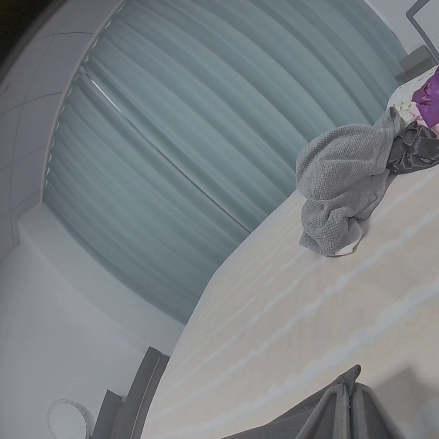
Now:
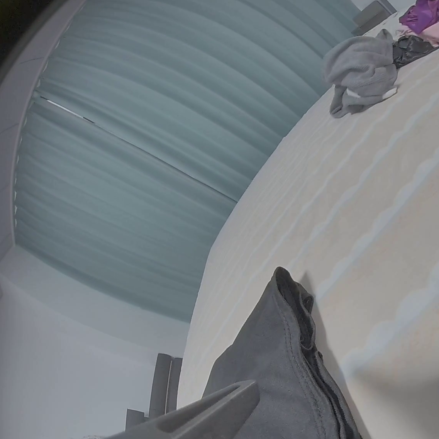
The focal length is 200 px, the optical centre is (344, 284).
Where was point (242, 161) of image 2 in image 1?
[261, 194]
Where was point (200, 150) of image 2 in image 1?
[222, 175]
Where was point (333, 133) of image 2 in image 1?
[293, 259]
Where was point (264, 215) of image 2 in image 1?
[227, 316]
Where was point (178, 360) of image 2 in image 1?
[166, 359]
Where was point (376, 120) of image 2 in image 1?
[307, 304]
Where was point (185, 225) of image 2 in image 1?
[198, 240]
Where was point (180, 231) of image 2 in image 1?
[192, 245]
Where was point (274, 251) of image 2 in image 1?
[208, 389]
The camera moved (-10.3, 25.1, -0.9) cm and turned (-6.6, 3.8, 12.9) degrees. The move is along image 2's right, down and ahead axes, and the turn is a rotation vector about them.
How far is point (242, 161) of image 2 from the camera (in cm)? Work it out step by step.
Same point in image 1: (261, 194)
Lens distortion: too large to triangulate
Depth ~ 120.0 cm
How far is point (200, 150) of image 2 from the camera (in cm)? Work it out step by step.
Same point in image 1: (222, 175)
Lens distortion: too large to triangulate
Depth ~ 103.2 cm
